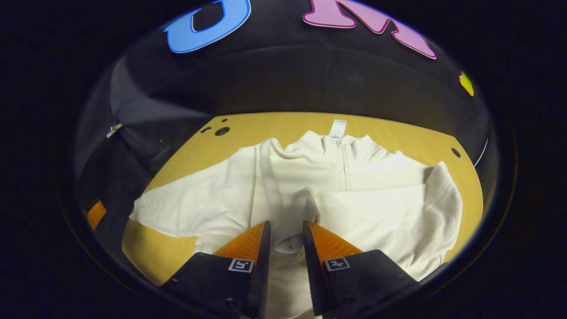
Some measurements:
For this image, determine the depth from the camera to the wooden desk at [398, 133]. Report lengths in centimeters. 34.1 cm
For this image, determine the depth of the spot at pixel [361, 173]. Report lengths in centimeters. 24.5 cm
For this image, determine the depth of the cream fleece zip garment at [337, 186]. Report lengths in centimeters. 23.0 cm
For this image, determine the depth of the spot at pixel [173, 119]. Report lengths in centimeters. 42.3 cm
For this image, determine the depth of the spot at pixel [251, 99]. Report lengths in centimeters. 43.3 cm
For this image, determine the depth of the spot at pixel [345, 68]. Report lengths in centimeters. 26.1 cm
